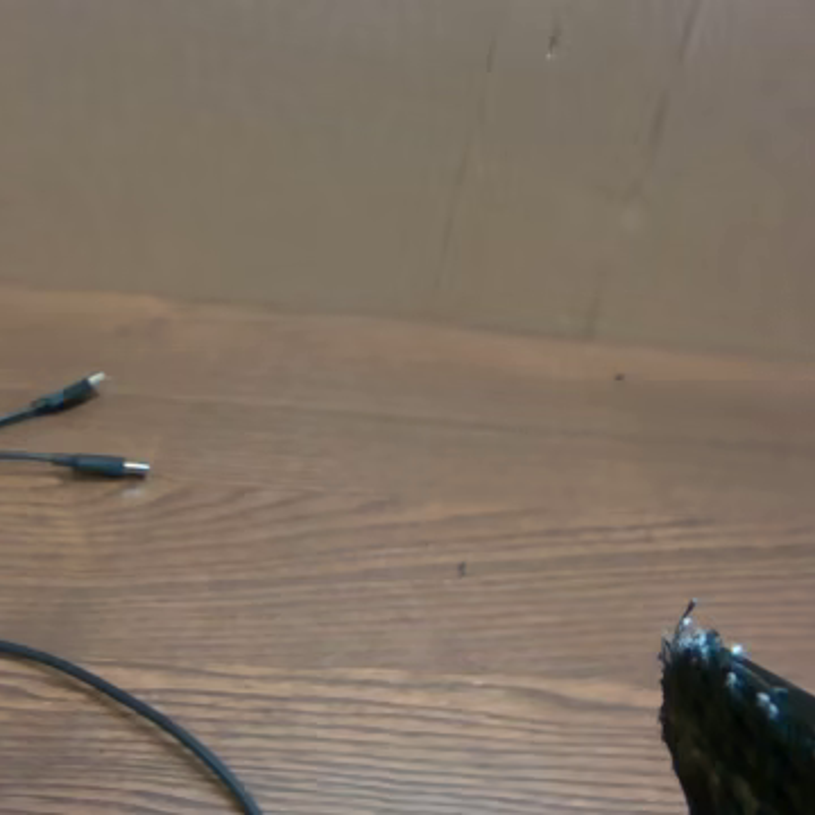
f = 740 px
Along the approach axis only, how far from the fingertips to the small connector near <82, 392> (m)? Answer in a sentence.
In the gripper's forward direction, the gap from the tips to the small connector near <82, 392> measures 0.343 metres.

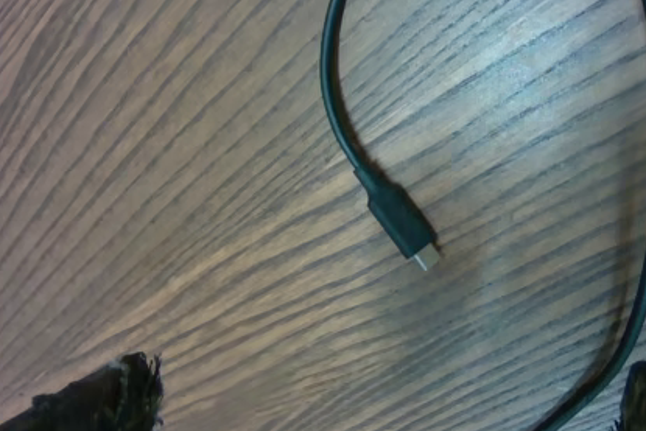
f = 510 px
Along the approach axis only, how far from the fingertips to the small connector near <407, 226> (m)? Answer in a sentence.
In the gripper's forward direction, the gap from the tips to the small connector near <407, 226> measures 0.079 metres.

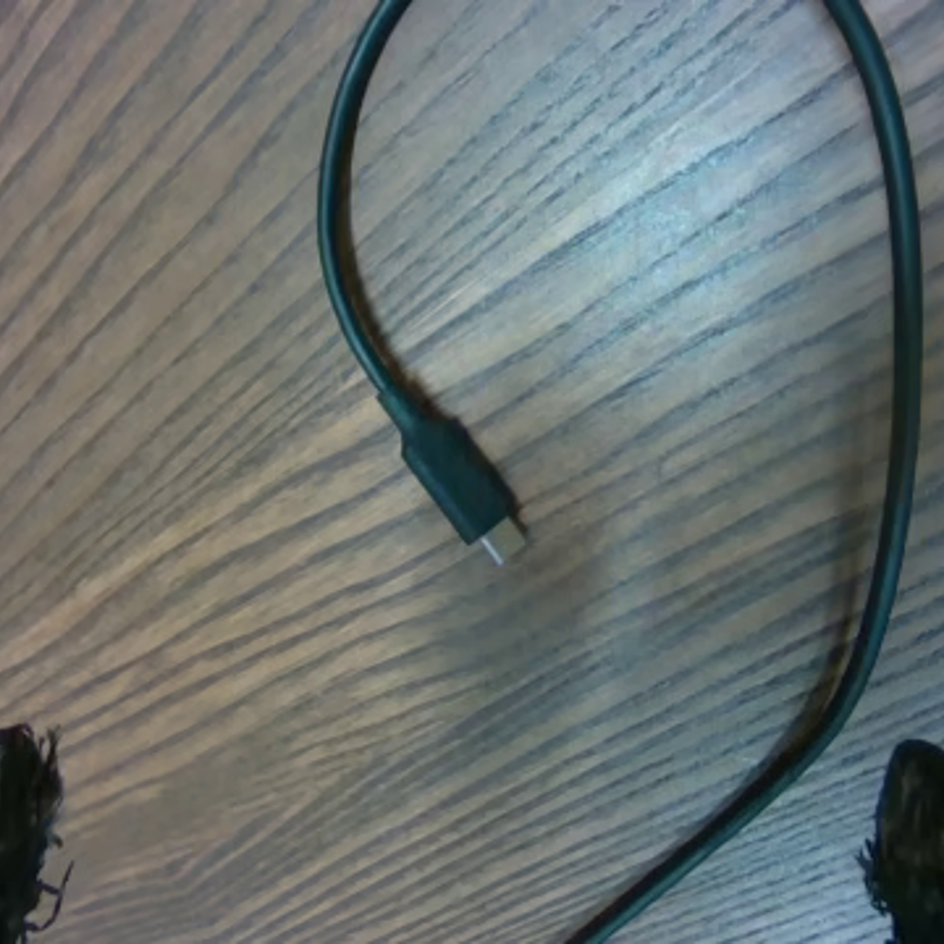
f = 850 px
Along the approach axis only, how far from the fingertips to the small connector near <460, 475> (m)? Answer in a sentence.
In the gripper's forward direction, the gap from the tips to the small connector near <460, 475> measures 0.081 metres.

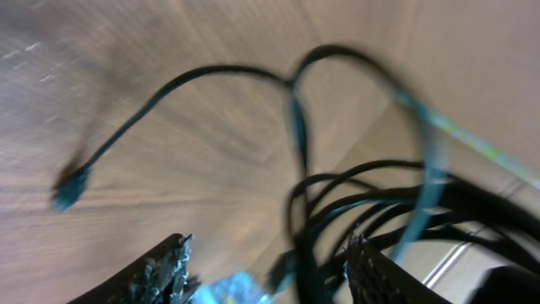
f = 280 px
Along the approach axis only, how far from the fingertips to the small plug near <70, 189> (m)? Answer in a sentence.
In the gripper's forward direction, the gap from the tips to the small plug near <70, 189> measures 0.115 metres.

